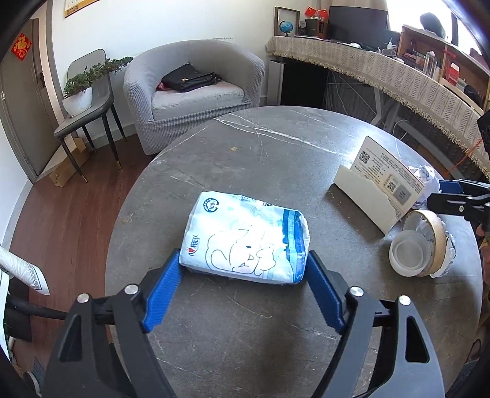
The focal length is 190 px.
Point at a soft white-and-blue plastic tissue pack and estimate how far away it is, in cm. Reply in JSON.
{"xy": [239, 237], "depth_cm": 11.0}
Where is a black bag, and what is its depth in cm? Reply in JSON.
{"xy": [184, 79], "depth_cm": 86.9}
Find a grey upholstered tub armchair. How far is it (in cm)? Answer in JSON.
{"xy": [164, 115], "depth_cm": 77.1}
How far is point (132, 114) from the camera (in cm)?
70.9
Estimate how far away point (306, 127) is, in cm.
24.6
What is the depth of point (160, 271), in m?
0.086
